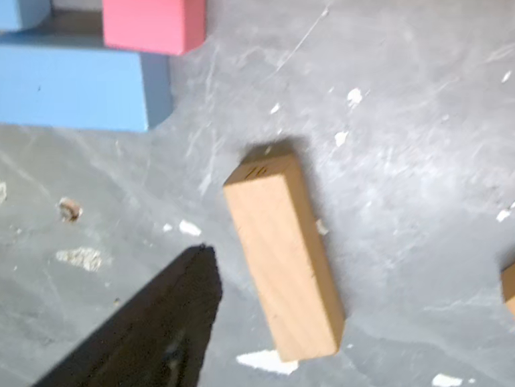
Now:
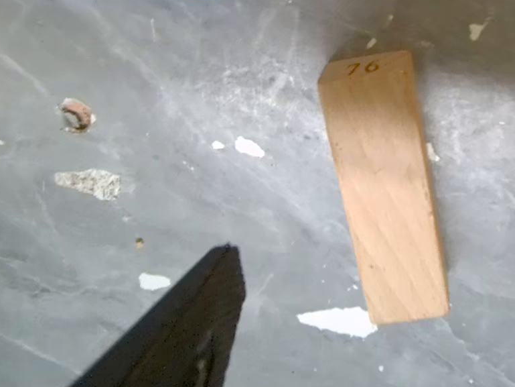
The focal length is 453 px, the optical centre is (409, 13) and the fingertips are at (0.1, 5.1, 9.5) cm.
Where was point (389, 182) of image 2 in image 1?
[279, 253]
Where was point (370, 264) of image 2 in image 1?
[274, 315]
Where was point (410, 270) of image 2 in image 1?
[303, 319]
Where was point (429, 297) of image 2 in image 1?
[320, 340]
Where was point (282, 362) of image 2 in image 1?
out of view
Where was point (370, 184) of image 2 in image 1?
[266, 255]
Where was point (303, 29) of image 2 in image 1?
[219, 143]
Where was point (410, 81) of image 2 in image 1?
[294, 176]
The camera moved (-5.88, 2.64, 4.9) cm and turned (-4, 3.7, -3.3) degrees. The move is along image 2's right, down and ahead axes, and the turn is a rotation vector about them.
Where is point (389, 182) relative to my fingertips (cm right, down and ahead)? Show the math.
In image 1: (279, 253)
Lens distortion: small
Corrected for the turn = (279, 253) rotated by (4, -3.7, 3.3) degrees = (239, 210)
Disparity in x = 239 - 389 = -150 px
Pixels from centre = 239 - 409 = -170 px
Depth = (focal length * move right - pixels from centre * move ahead) / disparity = (453 * (-5.88) - (-170) * 4.9) / (-150) = (-2663.64 - (-833)) / (-150) = -1830.64 / (-150) = 12.2 cm
Right of the camera ≈ -0.6 cm
Down from the camera ≈ 4.2 cm
From the fingertips = (right, down, depth) - fingertips = (-0.6, 4.2, 12.2) - (0.1, 5.1, 9.5) = (-0.7, -0.9, 2.7) cm
Between the fingers? no
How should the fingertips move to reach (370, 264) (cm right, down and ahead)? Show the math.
In image 1: (274, 315)
Lens distortion: small
Corrected for the turn = (274, 315) rotated by (4, -3.7, 3.3) degrees = (232, 269)
Disparity in x = 232 - 370 = -138 px
Pixels from centre = 232 - 409 = -177 px
Depth = (focal length * move right - pixels from centre * move ahead) / disparity = (453 * (-5.88) - (-177) * 4.9) / (-138) = (-2663.64 - (-867.3)) / (-138) = -1796.34 / (-138) = 13.0 cm
Right of the camera ≈ -1.2 cm
Down from the camera ≈ 6.7 cm
From the fingertips = (right, down, depth) - fingertips = (-1.2, 6.7, 13.0) - (0.1, 5.1, 9.5) = (-1.3, 1.6, 3.5) cm
Between the fingers? no
